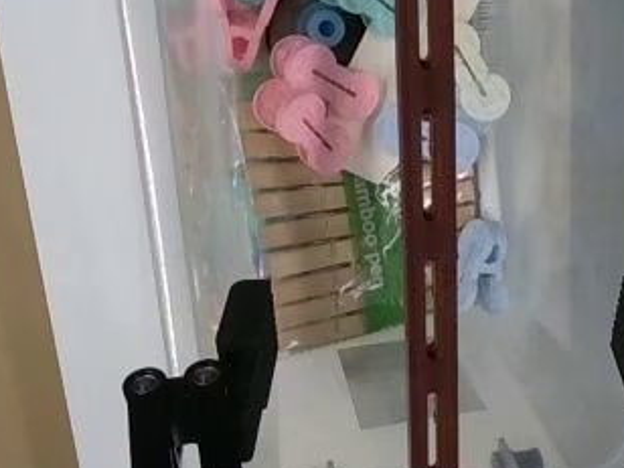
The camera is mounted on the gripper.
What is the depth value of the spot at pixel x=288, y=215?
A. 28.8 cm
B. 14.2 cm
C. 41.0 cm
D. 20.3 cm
C. 41.0 cm
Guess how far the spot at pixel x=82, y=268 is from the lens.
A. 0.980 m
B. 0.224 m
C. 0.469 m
C. 0.469 m
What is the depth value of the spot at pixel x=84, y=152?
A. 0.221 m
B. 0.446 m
B. 0.446 m
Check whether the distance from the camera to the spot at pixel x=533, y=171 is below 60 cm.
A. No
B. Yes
B. Yes
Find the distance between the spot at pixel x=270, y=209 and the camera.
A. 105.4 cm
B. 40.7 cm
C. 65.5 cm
B. 40.7 cm
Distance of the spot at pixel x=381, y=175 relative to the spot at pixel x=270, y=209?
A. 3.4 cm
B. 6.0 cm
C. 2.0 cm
B. 6.0 cm
